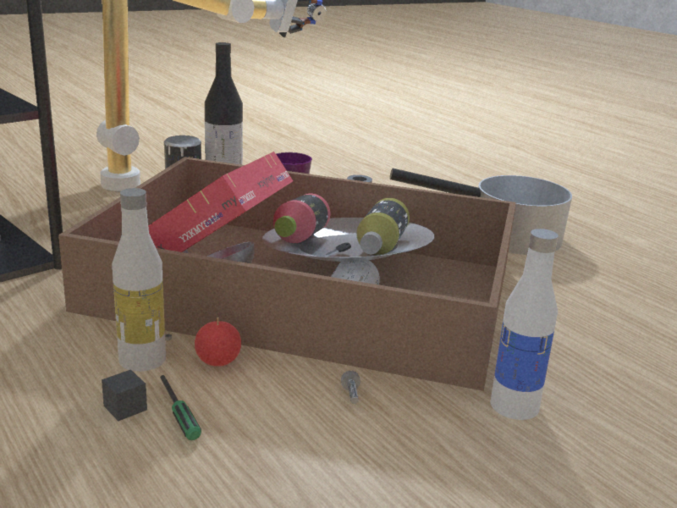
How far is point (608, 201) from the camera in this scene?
1.701 meters

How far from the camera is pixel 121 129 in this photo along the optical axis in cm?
154.7

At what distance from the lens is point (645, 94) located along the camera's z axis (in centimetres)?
279.4

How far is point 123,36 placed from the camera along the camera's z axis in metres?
1.495

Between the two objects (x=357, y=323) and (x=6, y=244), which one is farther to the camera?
(x=6, y=244)

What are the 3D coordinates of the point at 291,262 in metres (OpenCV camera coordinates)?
(-0.079, 0.014, 1.321)

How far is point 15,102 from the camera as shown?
3.914 feet

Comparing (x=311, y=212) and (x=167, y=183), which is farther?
(x=167, y=183)

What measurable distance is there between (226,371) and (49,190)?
43.2 cm

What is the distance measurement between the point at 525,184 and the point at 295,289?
0.685 m

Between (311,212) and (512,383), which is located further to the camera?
(311,212)

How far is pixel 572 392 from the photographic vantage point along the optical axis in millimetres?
1008

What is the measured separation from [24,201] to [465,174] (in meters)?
0.958

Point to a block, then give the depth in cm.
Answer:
(124, 394), 89.5 cm

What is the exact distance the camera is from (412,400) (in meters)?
0.973

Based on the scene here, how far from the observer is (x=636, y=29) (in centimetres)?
450.2

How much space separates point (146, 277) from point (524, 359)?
46.1 centimetres

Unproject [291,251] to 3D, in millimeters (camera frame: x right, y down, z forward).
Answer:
(-70, -3, 1160)
